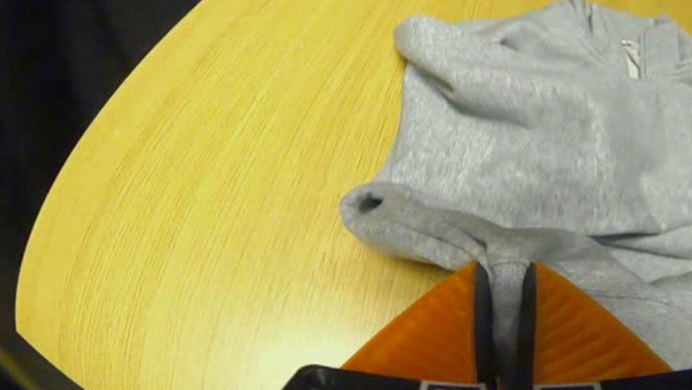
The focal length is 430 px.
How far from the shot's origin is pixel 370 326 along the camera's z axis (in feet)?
0.799

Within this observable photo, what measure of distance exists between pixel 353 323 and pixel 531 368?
0.548 ft

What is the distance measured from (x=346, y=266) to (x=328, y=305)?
0.031 m

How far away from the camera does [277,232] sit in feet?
0.915

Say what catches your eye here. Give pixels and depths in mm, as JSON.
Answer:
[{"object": "yellow wood-grain bench", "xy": [223, 168], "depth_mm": 307}, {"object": "soft heather-grey fleece pullover", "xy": [589, 156], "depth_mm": 228}]

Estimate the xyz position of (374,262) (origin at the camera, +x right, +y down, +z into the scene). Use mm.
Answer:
(16, 48, 262)

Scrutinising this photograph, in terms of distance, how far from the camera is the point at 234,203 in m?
0.292

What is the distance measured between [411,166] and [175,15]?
51.9 cm

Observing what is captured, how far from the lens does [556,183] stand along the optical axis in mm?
232

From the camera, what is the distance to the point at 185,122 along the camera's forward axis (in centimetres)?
33.0

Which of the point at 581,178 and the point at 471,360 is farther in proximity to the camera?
the point at 581,178

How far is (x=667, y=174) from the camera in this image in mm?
233

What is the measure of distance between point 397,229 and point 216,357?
0.535 ft

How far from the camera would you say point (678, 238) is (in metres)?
0.212

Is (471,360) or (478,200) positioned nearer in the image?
(471,360)

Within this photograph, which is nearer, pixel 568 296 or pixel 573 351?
pixel 573 351

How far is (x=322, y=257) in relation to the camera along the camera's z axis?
26.8 cm

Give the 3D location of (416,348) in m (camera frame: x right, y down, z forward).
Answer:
(0.014, 0.045, 0.102)
